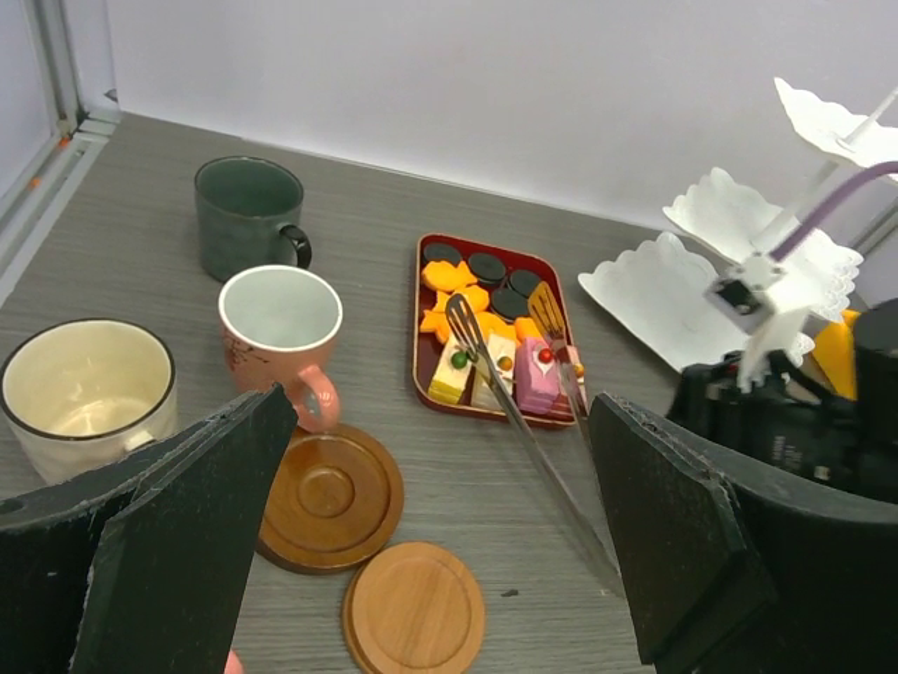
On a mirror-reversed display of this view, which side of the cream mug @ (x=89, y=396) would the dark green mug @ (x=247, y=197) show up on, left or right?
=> left
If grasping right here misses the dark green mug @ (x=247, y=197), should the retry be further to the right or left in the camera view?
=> left
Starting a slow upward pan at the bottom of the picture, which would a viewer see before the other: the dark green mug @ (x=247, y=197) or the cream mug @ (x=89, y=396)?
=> the cream mug
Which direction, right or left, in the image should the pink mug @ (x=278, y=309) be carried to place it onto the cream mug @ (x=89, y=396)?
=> left
